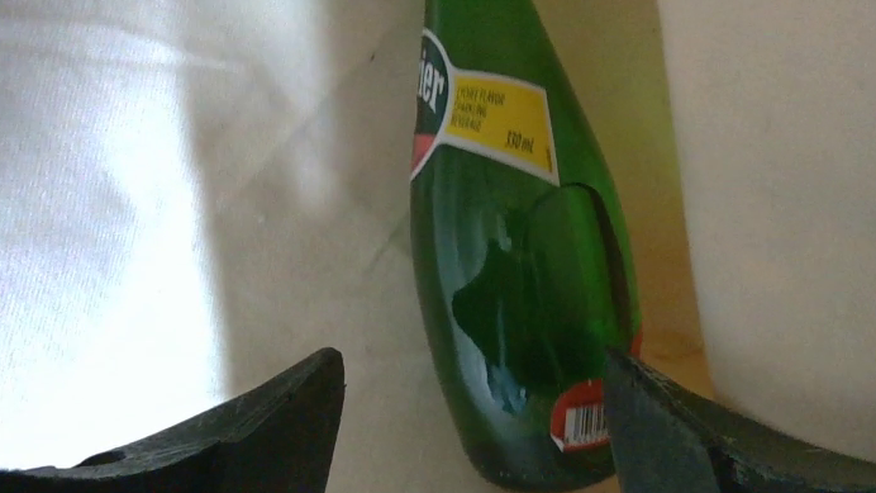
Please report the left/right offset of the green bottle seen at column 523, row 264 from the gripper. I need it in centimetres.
1.3 centimetres right
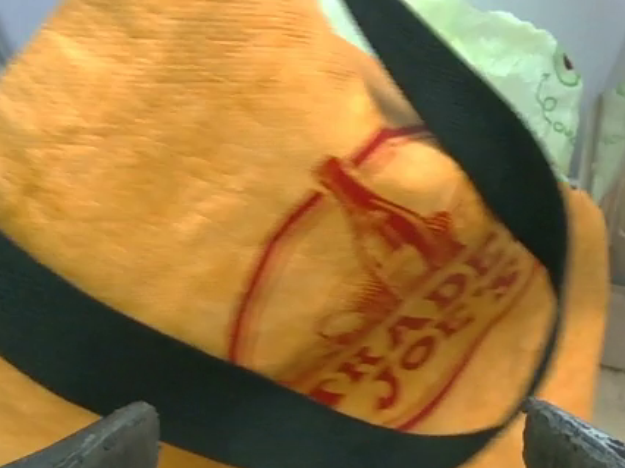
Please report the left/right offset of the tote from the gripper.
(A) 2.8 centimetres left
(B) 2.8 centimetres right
A
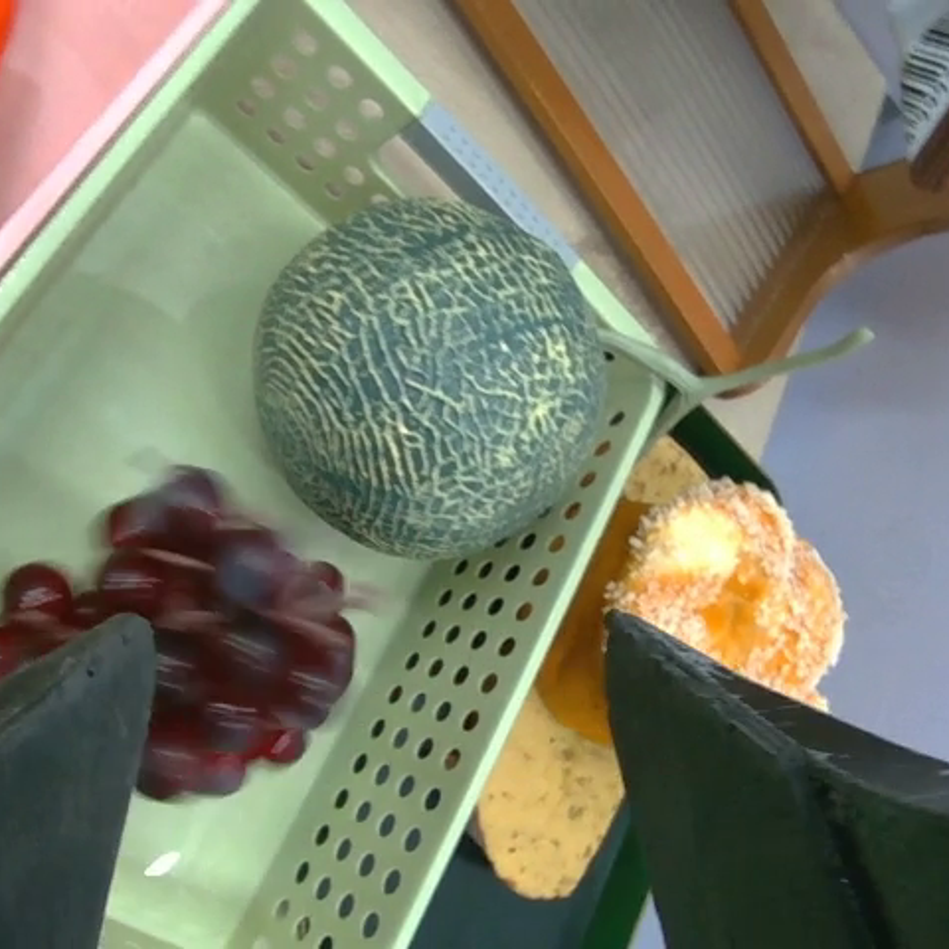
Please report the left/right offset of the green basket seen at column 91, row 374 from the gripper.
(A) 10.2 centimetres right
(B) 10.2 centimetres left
B
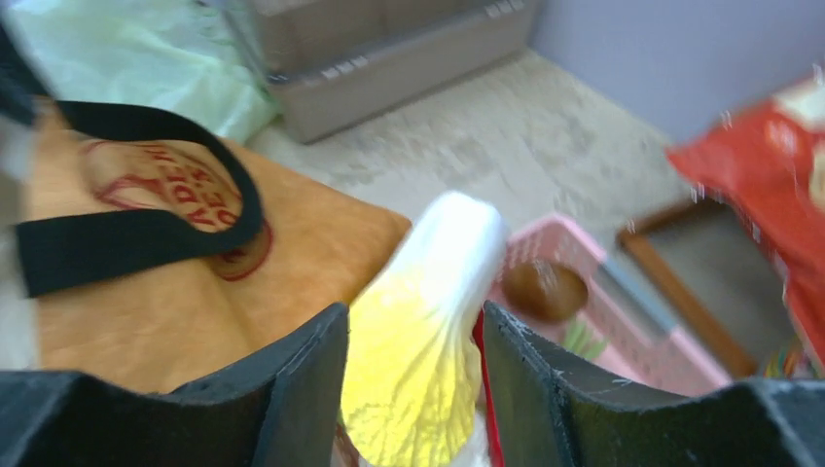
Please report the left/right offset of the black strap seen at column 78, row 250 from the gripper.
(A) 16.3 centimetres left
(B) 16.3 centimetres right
A
